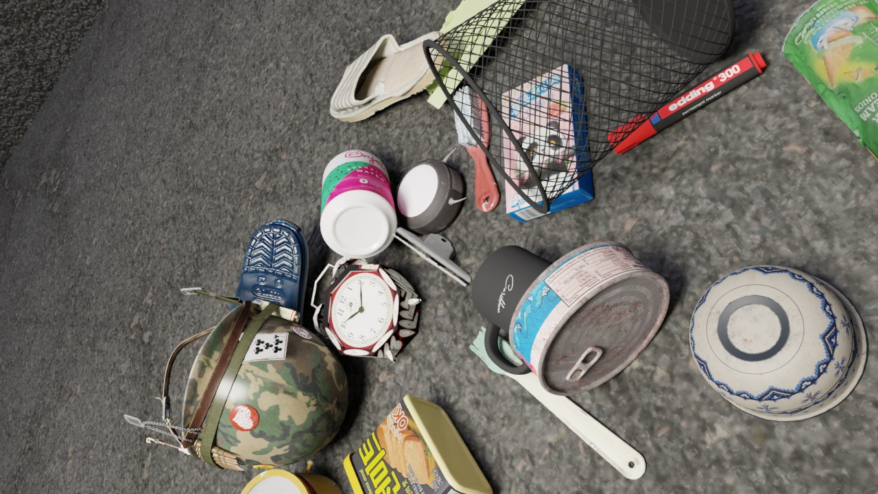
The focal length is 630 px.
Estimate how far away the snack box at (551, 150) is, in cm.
67.1
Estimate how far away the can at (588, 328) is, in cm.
51.8
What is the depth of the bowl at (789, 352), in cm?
45.8
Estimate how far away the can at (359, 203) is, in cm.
78.6
